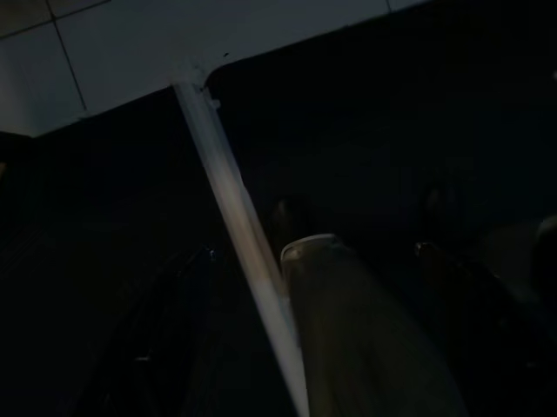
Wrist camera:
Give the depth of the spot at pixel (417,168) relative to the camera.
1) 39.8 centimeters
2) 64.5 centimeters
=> 2) 64.5 centimeters
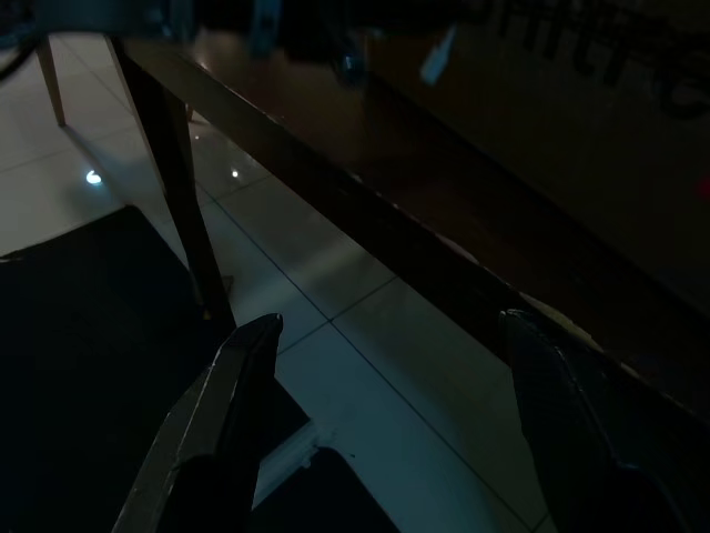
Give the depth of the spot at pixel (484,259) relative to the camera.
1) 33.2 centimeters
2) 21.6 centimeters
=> 2) 21.6 centimeters
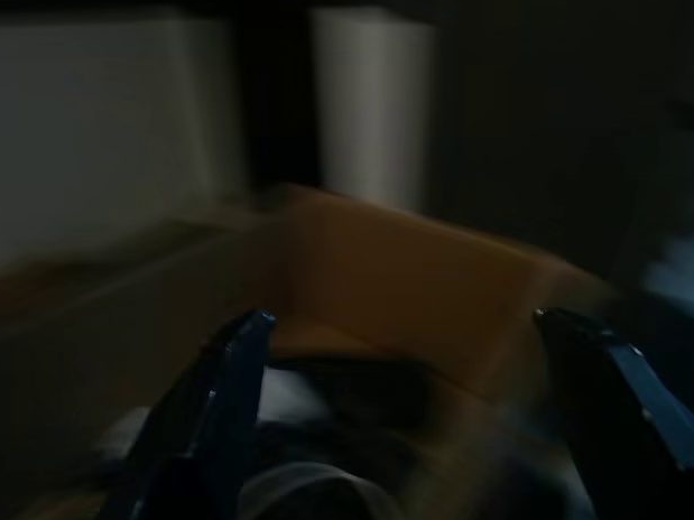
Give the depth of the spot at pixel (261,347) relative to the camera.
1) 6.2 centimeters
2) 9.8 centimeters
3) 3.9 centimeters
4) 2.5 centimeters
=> 2) 9.8 centimeters
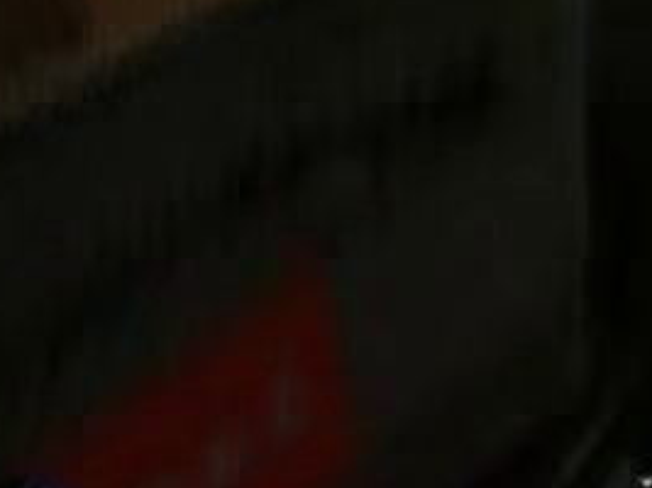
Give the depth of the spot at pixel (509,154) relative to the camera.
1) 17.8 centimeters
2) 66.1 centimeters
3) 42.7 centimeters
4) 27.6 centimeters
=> 4) 27.6 centimeters
